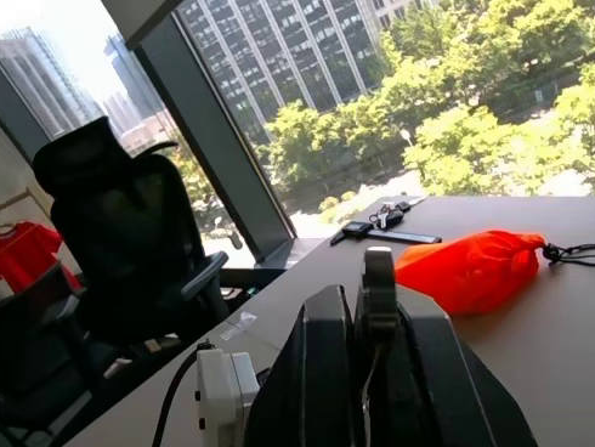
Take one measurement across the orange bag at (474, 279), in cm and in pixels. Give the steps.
True size ≈ 8.3 cm
Edges: (466, 236), (481, 313)
Size in the image = √((481 − 466)² + (313 − 236)²) = 78 px
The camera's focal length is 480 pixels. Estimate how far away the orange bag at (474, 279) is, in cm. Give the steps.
Depth = focal length × true size / size in the image = 480 × 8.3 / 78 = 51.1 cm
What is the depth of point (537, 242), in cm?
52.0
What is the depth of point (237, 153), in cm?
168.8
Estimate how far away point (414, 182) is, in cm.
138.7
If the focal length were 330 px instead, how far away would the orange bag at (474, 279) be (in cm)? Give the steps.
Depth = focal length × true size / size in the image = 330 × 8.3 / 78 = 35.1 cm
